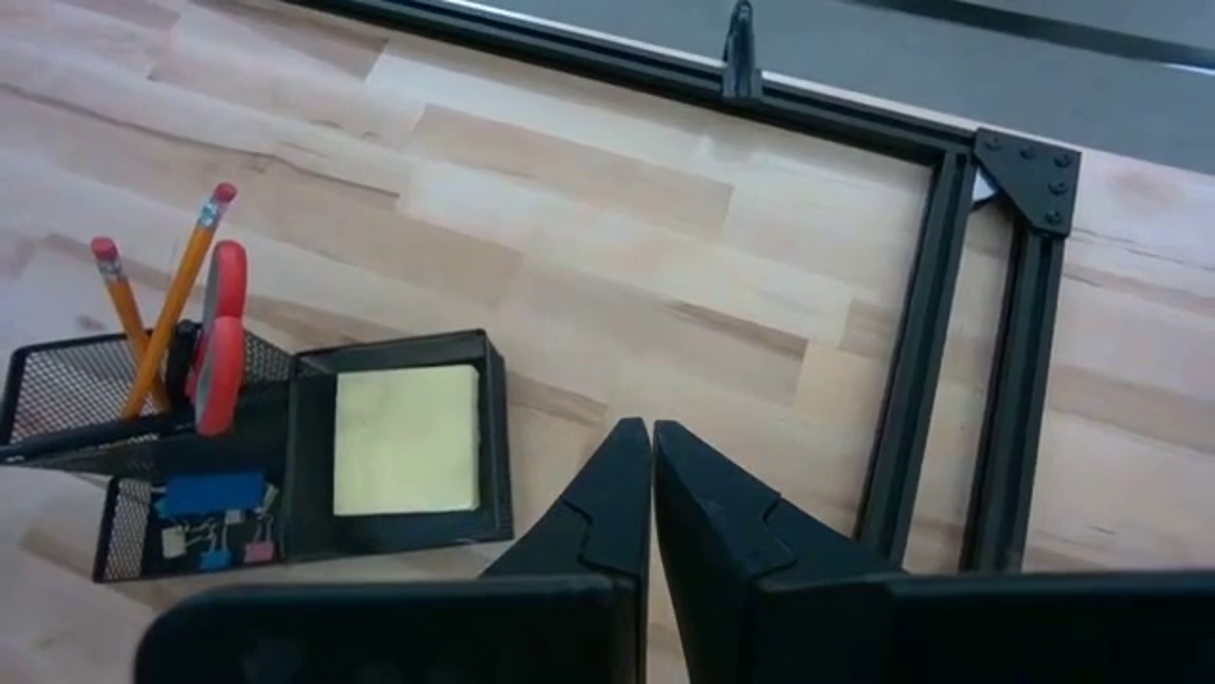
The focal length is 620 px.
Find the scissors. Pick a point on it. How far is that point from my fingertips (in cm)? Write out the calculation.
Where the fingertips would meet: pixel (663, 445), depth ≈ 10.9 cm
Scissors: pixel (217, 371), depth ≈ 23.4 cm
Forward = object depth − fingertip depth = 23.4 − 10.9 = 12.5 cm
Right of the fingertips ≈ -15.7 cm
Down from the fingertips ≈ -0.7 cm
Total distance = √(forward² + right² + down²) = √(12.5² + (-15.7)² + (-0.7)²) = 20.1 cm
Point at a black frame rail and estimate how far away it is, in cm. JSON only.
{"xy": [1031, 170], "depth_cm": 37.5}
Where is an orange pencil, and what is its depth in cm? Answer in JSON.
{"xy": [133, 398], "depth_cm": 29.3}
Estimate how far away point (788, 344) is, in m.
0.369
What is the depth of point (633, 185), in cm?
41.1
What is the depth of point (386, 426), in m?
0.342
